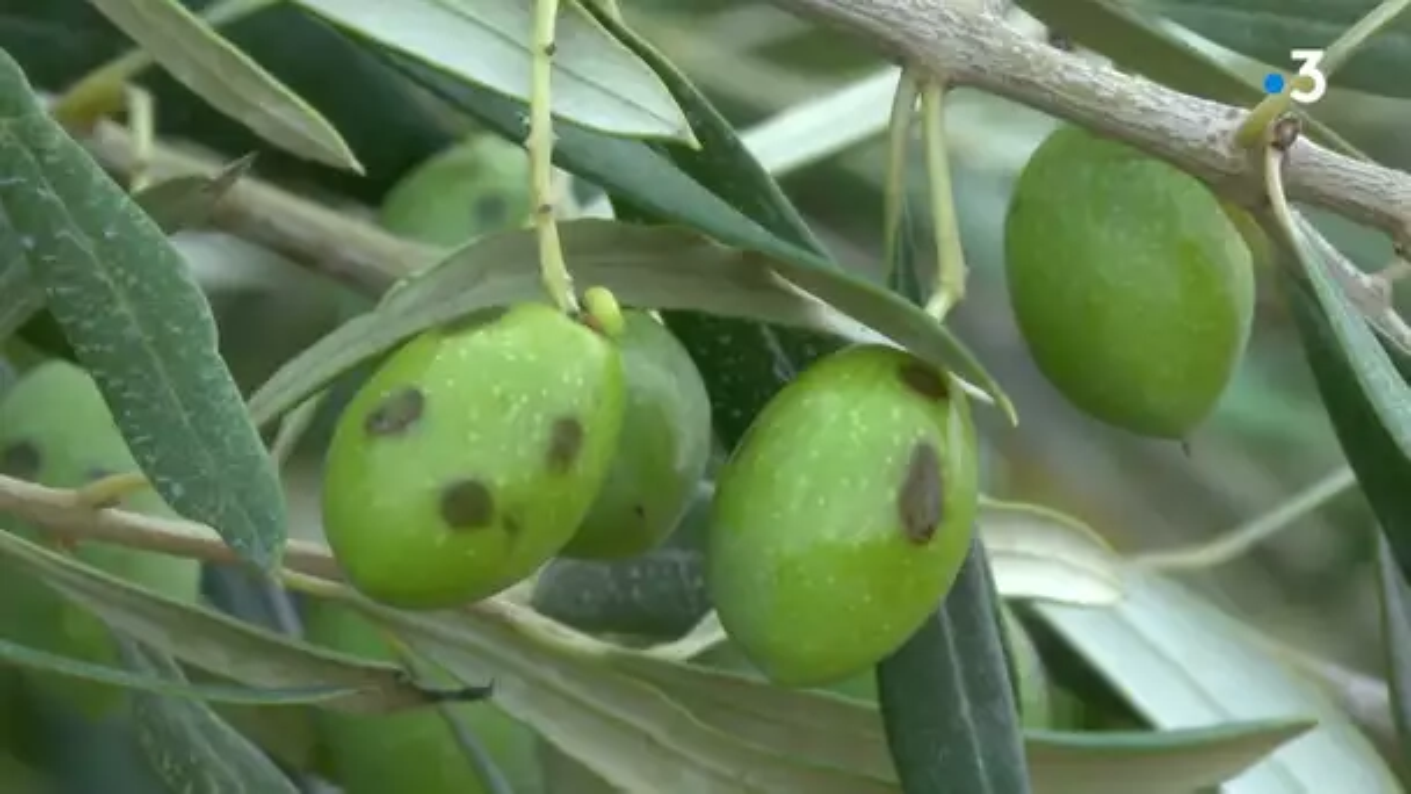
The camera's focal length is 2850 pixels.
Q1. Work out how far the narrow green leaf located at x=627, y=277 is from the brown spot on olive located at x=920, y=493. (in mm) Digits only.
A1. 27

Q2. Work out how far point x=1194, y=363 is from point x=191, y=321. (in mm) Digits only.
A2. 67

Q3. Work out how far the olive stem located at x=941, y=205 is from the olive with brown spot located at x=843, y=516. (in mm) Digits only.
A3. 25

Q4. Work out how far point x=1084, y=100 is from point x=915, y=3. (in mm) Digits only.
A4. 13

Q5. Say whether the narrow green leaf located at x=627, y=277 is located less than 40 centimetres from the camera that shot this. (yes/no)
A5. yes

